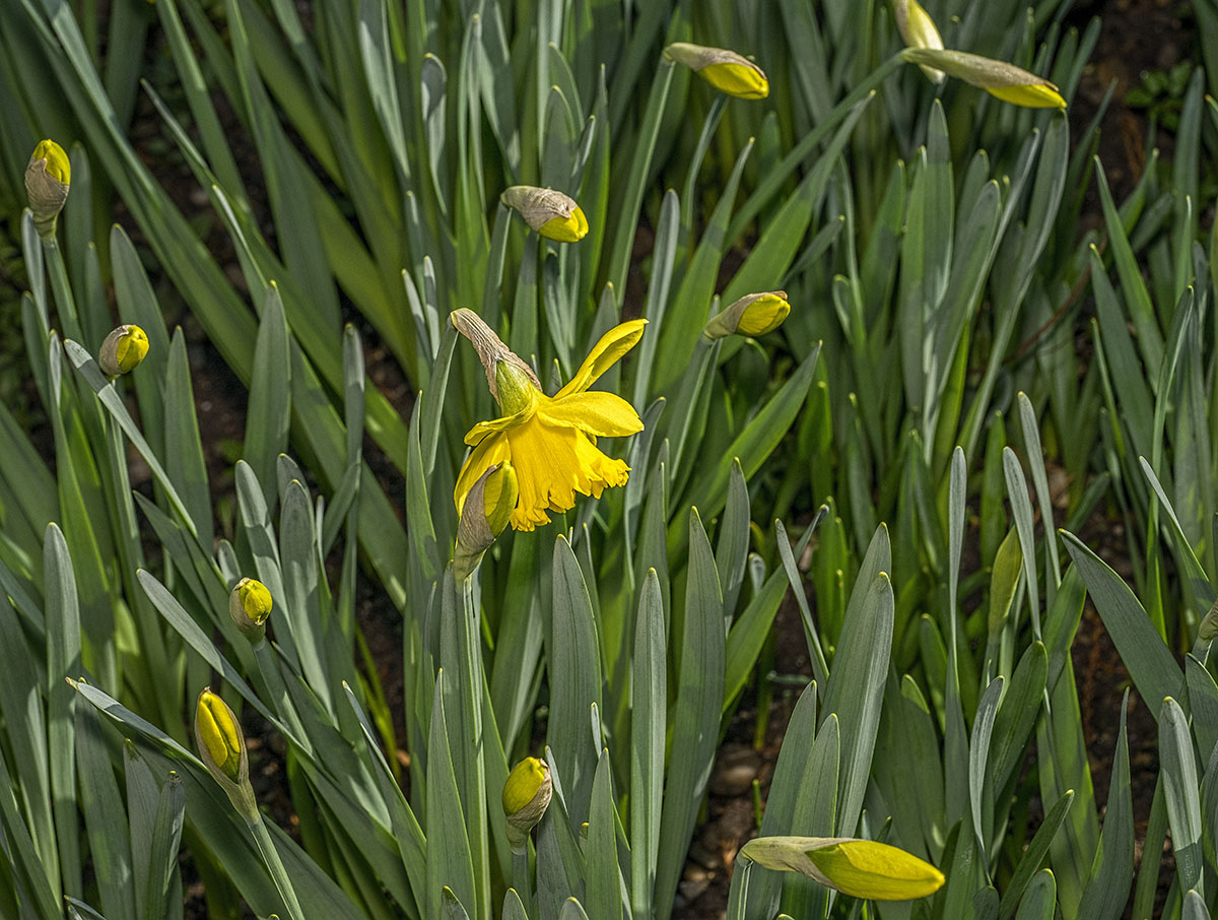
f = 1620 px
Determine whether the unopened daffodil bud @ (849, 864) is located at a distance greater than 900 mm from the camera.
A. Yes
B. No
B
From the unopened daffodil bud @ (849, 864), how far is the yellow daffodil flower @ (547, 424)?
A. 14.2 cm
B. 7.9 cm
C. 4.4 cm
A
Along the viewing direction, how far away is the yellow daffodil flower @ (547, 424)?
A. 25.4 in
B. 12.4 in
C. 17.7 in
C
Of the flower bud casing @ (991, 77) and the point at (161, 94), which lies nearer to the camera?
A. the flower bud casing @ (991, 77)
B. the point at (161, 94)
A
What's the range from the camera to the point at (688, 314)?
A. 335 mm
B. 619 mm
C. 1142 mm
B
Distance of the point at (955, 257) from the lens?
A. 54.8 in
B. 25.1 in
B
